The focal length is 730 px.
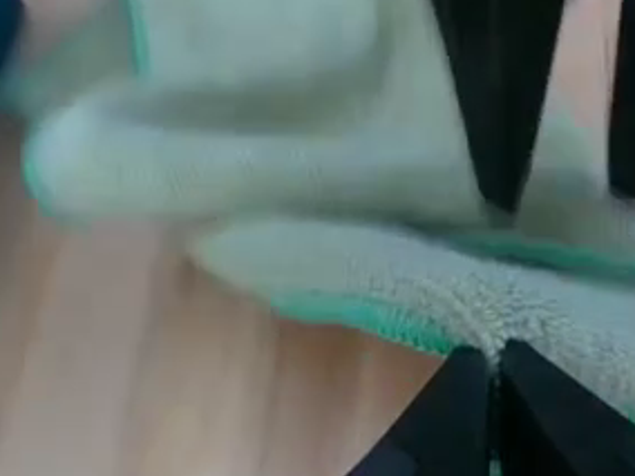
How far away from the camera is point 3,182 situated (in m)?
0.330

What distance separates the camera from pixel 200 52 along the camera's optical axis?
30.6 centimetres

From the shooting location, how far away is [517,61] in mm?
148

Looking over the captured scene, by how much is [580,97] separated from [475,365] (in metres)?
0.236

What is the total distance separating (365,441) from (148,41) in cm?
18.5

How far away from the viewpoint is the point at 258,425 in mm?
263

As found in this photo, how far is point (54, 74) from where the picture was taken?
35.1 cm

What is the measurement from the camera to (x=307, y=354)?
0.271m

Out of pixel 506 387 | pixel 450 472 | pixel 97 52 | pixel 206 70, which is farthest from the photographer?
pixel 97 52

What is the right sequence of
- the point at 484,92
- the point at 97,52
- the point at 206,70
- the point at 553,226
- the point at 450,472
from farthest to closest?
1. the point at 97,52
2. the point at 206,70
3. the point at 553,226
4. the point at 484,92
5. the point at 450,472

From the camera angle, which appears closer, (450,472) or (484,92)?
(450,472)

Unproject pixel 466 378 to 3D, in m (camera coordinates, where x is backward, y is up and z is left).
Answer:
(-0.089, -0.018, -0.019)

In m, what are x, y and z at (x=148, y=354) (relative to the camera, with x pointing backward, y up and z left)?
(-0.283, -0.044, 0.062)

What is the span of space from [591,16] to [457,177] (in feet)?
0.411

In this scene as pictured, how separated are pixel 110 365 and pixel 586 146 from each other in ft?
0.673

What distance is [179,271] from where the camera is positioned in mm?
296

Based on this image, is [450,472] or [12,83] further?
[12,83]

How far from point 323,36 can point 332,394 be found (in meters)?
0.146

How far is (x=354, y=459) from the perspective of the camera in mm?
251

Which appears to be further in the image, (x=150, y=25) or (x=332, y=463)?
(x=150, y=25)

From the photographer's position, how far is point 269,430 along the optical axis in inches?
10.29

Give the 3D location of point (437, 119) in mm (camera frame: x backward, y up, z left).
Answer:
(-281, 46, -48)
